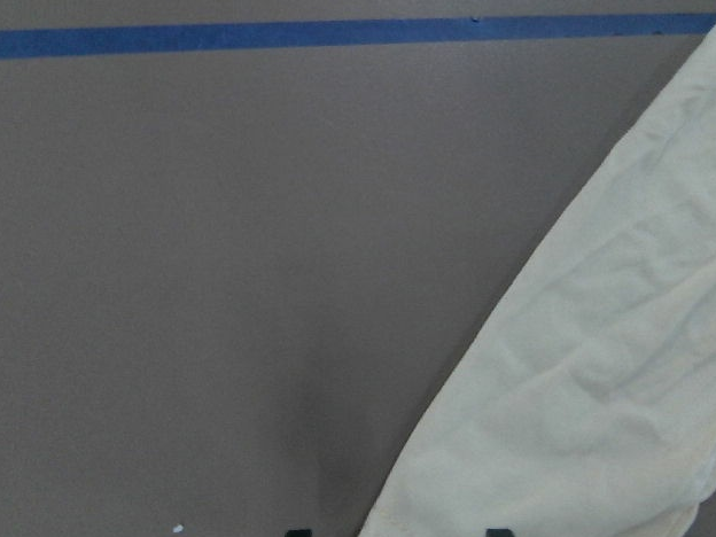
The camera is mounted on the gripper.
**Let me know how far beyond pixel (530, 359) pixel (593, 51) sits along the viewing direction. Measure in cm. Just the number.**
3.3

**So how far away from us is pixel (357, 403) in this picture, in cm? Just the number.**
18.1

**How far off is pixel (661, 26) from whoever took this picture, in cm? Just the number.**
23.4

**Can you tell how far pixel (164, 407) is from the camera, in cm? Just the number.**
16.7

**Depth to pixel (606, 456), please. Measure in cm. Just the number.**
19.0

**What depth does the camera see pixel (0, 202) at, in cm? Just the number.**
16.6

